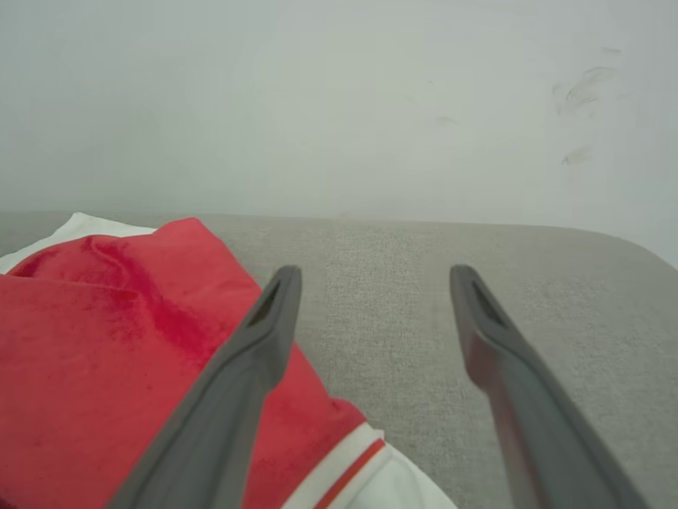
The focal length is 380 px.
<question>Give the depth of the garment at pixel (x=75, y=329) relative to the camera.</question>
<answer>215 mm</answer>
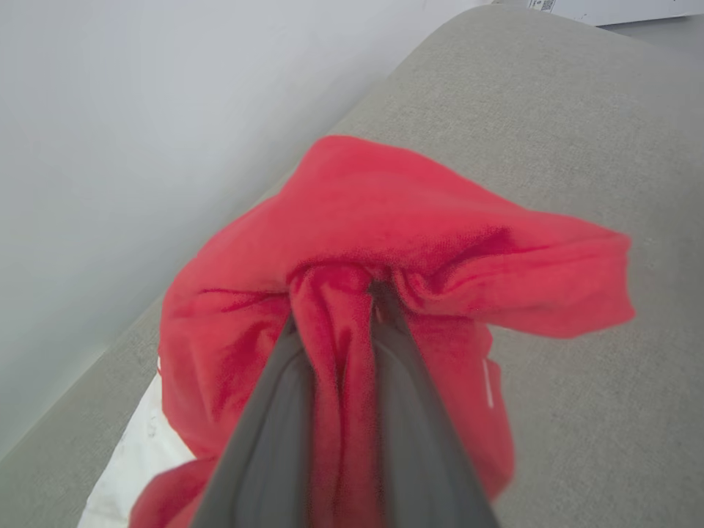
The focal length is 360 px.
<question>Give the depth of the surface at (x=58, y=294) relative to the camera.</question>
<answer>398 mm</answer>
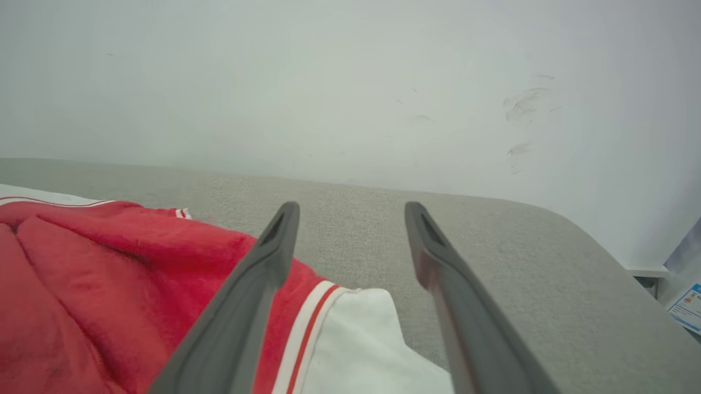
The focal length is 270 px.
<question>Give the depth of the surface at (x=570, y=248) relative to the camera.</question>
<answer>314 mm</answer>
